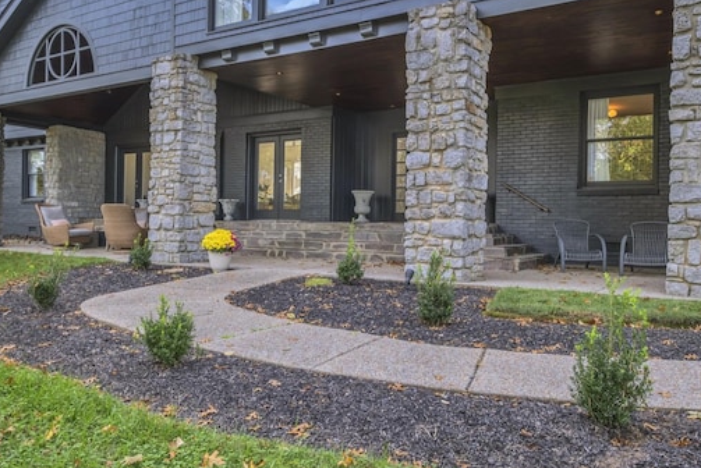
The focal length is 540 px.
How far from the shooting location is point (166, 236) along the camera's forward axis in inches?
347

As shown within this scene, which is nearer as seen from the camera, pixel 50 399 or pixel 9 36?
pixel 50 399

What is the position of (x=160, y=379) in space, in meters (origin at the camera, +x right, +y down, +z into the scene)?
(-1.14, 0.88, 3.32)

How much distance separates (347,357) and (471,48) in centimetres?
445

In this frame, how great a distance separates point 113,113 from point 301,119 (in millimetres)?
6012

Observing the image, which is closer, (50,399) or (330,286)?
(50,399)

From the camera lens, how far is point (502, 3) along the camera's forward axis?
6.33 m

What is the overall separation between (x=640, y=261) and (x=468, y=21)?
3.78m

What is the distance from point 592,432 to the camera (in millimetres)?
2458

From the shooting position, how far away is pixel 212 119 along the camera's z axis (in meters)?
9.24

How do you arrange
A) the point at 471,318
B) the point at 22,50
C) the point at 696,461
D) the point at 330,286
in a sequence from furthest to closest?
the point at 22,50
the point at 330,286
the point at 471,318
the point at 696,461

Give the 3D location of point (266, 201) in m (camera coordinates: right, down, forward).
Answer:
(-1.97, -0.78, 12.91)

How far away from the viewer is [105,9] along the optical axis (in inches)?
382

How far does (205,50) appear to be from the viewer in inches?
338

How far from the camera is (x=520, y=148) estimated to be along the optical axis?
31.3 feet

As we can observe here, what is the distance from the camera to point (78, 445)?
238 cm

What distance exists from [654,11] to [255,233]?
24.1ft

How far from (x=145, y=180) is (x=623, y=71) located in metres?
11.6

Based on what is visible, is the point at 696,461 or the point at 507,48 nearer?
the point at 696,461

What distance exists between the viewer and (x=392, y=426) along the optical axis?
259cm

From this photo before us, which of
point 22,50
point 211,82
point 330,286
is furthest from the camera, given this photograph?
point 22,50

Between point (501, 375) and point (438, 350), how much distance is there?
645 mm

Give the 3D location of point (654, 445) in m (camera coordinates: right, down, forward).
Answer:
(1.32, 0.91, 2.34)
